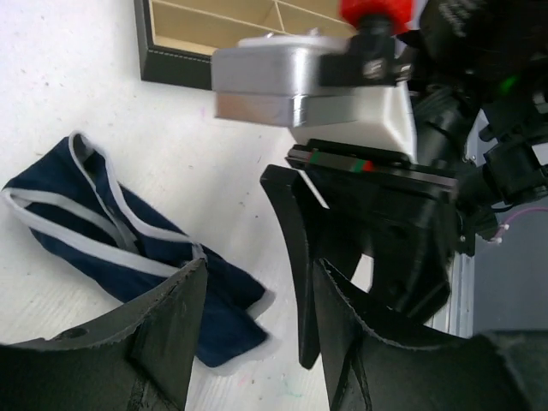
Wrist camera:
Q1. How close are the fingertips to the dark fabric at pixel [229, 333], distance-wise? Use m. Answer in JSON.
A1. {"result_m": 0.147}

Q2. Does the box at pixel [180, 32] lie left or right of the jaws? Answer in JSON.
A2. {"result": "left"}

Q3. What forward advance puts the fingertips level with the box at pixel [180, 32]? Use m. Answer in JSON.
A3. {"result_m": 0.323}

